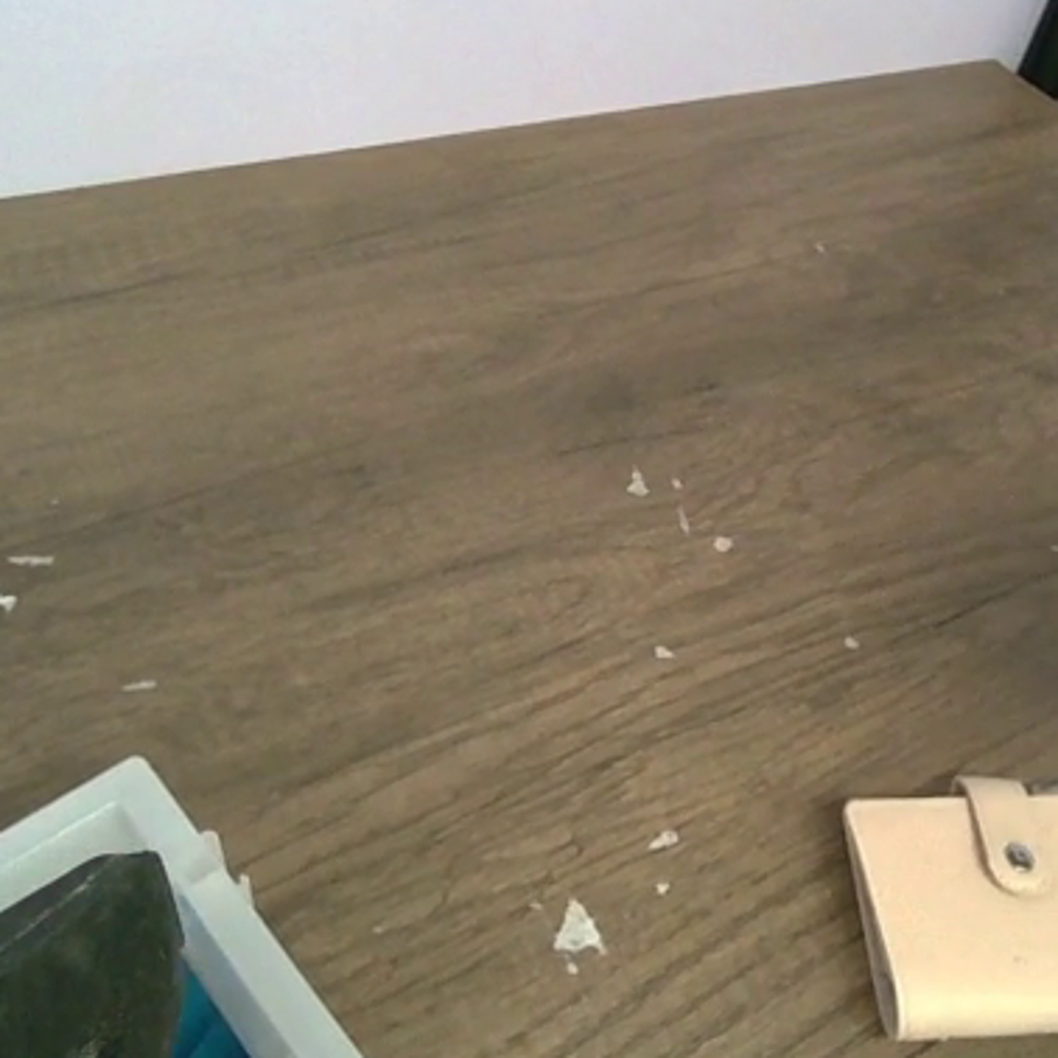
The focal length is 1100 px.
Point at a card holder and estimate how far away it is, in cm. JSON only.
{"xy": [978, 877], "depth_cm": 34.7}
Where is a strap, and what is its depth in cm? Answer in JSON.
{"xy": [1003, 821], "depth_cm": 36.0}
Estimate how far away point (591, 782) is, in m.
0.369
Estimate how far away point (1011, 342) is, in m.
0.586
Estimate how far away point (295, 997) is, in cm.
23.5
